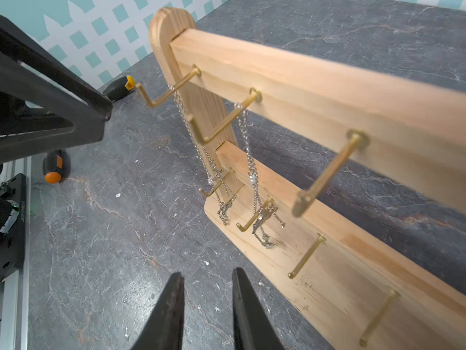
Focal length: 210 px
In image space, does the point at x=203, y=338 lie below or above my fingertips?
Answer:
below
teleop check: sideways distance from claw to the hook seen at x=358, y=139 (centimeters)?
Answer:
4.7 centimetres to the right
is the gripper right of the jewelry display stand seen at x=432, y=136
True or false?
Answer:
false
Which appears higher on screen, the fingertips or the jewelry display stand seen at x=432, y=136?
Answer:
the jewelry display stand seen at x=432, y=136
